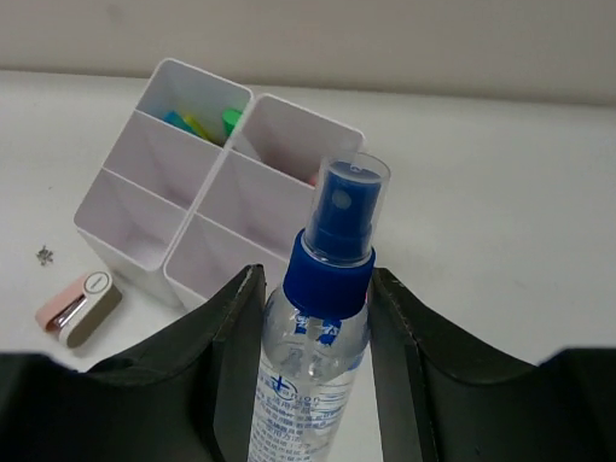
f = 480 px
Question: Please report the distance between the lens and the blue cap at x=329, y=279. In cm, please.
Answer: 12.3 centimetres from the camera.

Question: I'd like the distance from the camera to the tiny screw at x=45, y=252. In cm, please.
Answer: The depth is 45.1 centimetres.

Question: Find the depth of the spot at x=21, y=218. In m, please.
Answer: Depth: 0.475 metres.

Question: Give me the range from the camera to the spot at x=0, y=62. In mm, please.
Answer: Roughly 606 millimetres.

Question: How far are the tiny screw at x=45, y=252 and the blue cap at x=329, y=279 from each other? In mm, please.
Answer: The distance is about 415 millimetres.

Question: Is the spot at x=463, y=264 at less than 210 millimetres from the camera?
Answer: No.

